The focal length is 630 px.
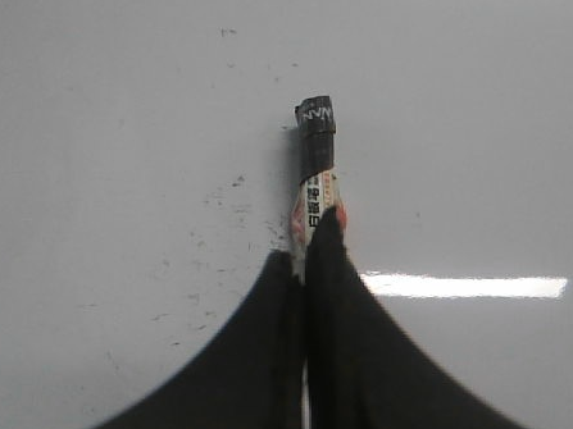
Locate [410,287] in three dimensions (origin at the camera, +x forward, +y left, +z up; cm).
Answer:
(34.2, -6.7, -3.9)

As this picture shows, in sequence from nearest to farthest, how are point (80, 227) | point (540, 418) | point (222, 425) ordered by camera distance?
point (222, 425)
point (540, 418)
point (80, 227)

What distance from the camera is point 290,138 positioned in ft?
1.173

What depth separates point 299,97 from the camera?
0.361m

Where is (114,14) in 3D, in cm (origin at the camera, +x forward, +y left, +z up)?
(37.2, 10.3, 12.0)

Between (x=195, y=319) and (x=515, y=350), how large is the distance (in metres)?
0.169

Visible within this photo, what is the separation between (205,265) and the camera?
1.138ft

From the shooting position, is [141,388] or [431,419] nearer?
[431,419]

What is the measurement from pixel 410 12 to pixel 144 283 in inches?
8.65

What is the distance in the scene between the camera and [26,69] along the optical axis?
368 millimetres

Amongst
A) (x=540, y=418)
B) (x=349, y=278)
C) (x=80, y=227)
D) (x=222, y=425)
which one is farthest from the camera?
(x=80, y=227)

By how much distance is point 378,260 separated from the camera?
1.131 feet

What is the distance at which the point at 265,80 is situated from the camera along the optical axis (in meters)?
0.363

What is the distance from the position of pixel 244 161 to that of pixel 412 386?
0.286 m

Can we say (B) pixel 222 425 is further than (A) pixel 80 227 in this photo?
No

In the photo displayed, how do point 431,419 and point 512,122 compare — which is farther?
point 512,122

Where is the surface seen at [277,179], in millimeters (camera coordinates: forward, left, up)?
(353, 5, 19)

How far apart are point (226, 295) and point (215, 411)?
0.276m

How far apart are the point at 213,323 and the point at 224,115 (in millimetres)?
115

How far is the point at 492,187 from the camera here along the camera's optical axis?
0.349 metres

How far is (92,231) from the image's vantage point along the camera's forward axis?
352mm

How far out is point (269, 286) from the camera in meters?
0.114

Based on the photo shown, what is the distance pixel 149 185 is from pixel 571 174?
0.236m
